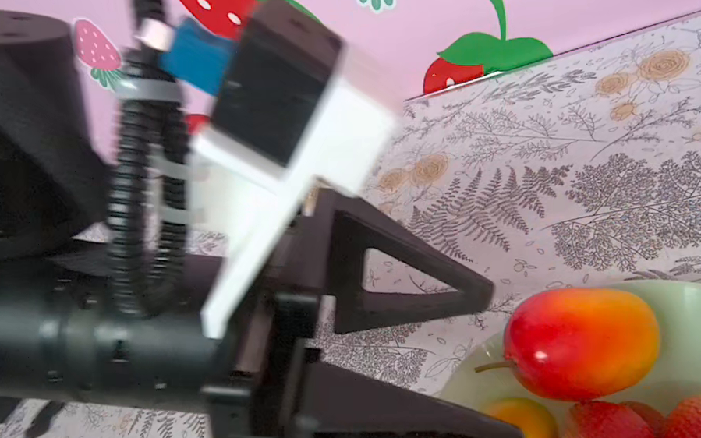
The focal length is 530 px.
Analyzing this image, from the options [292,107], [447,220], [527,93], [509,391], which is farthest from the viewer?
[527,93]

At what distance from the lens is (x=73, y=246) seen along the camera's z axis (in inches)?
7.00

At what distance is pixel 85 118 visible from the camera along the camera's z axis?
0.539 feet

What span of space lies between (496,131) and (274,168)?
0.40m

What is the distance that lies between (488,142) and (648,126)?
5.36 inches

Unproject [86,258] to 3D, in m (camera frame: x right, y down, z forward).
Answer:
(-0.083, 0.013, 0.174)

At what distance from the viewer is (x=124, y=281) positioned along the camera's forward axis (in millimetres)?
154

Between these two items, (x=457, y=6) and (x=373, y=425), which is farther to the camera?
(x=457, y=6)

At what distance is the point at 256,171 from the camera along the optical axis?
0.431ft

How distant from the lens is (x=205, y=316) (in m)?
0.15

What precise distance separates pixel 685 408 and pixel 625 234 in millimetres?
171

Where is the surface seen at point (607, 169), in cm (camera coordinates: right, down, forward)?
(19.9, -3.5, 39.4)

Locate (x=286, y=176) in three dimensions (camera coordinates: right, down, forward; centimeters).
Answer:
(-1.5, -0.9, 13.2)

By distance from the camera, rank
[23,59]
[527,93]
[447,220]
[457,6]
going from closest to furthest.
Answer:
[23,59], [447,220], [527,93], [457,6]

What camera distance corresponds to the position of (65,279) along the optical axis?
0.556 feet

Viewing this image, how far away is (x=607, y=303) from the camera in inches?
8.93

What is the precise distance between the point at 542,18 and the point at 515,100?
9.1cm

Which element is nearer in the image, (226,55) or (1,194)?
(226,55)

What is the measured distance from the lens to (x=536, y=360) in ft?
0.73

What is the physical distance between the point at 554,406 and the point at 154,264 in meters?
0.20

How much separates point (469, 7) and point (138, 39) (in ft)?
1.57

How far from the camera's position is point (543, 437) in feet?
0.73

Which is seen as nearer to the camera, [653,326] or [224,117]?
[224,117]
